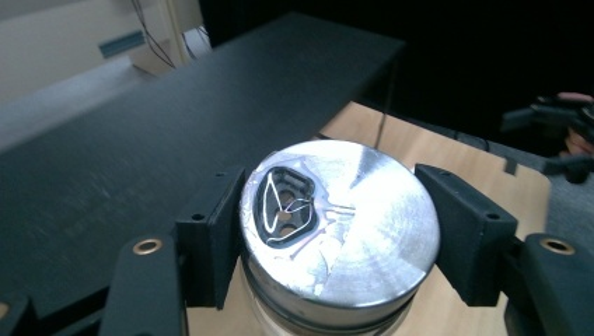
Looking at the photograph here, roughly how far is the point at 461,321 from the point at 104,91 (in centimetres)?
218.0

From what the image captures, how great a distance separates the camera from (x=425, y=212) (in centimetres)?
8.3

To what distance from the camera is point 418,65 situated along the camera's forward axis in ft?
3.957

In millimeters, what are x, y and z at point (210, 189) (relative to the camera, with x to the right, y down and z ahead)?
(-24, 6, 84)

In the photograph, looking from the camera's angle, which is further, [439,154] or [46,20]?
[46,20]

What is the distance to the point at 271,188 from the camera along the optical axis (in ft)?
0.286

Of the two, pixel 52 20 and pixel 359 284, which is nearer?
pixel 359 284

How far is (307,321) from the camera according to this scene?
0.072m

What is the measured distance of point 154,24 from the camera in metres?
1.579

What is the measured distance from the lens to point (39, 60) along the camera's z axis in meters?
1.248

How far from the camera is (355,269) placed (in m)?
0.072

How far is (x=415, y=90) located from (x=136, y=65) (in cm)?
185.9

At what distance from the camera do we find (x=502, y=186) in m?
0.631

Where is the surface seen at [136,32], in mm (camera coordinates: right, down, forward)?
(-809, -684, 1522)

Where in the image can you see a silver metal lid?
(341,224)

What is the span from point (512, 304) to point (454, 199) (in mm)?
26

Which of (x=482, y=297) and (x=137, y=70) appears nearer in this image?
(x=482, y=297)

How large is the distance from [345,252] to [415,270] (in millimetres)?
17
